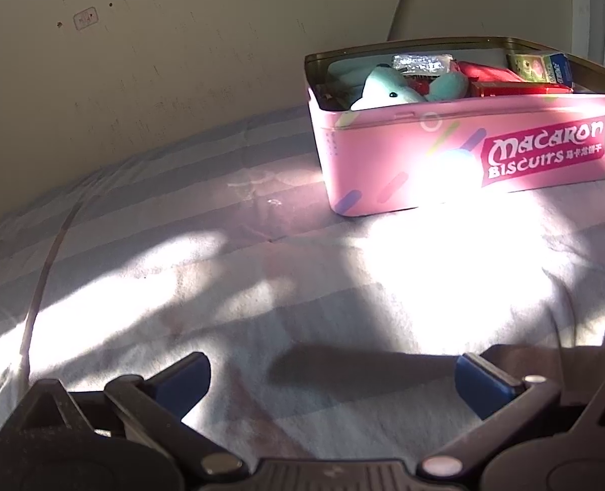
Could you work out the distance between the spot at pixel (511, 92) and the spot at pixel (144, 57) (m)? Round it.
0.42 m
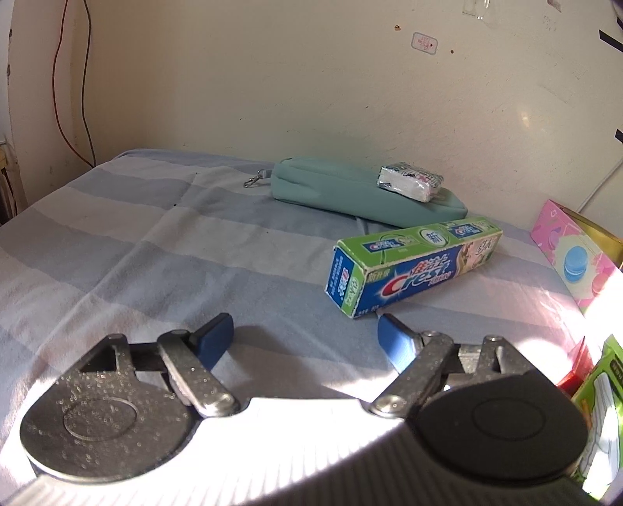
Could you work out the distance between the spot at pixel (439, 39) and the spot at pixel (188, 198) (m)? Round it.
0.35 m
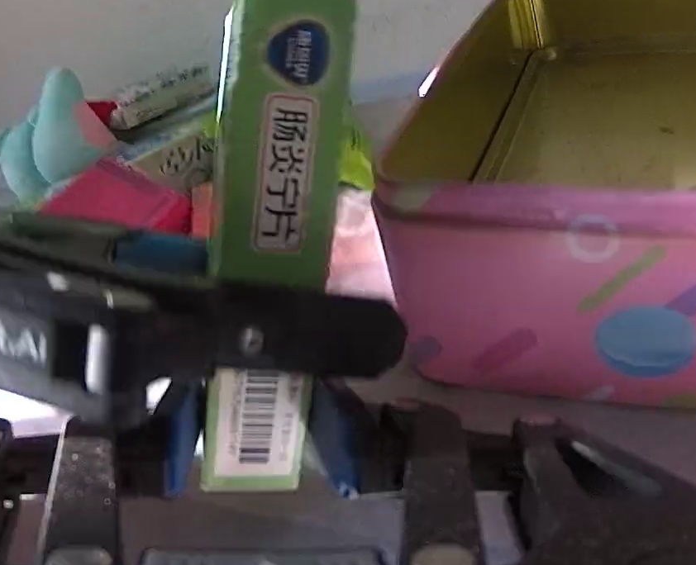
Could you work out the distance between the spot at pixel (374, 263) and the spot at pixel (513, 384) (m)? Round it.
0.09 m
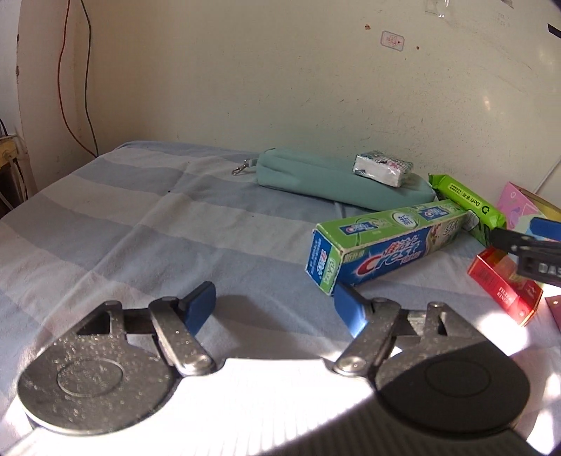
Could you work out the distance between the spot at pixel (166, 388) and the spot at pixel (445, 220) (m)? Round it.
0.24 m
